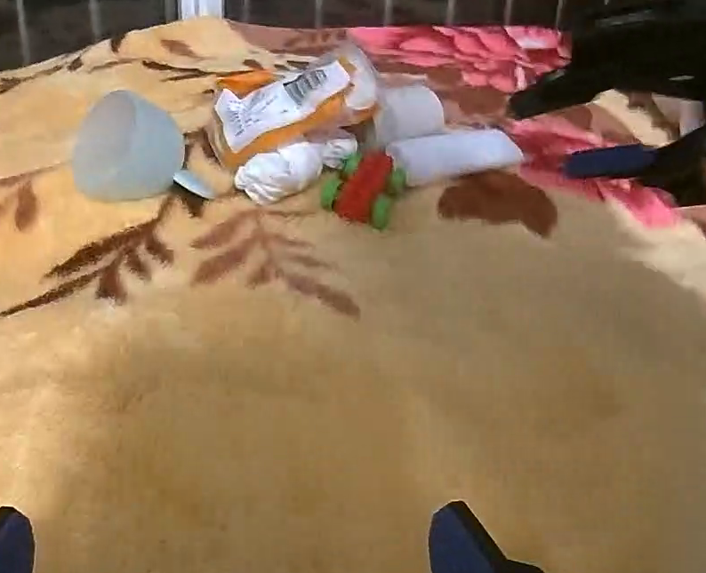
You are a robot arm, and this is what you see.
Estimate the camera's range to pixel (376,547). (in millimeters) Pixel (376,547) sits about 137 millimeters away.
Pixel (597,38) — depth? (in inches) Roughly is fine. Looks like 8 inches.
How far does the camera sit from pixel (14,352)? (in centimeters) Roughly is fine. The depth is 18 centimeters.
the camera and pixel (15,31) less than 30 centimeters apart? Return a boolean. False
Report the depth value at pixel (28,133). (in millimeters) Approximately 376 millimeters.
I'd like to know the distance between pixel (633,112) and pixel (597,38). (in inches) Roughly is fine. Around 21 inches.
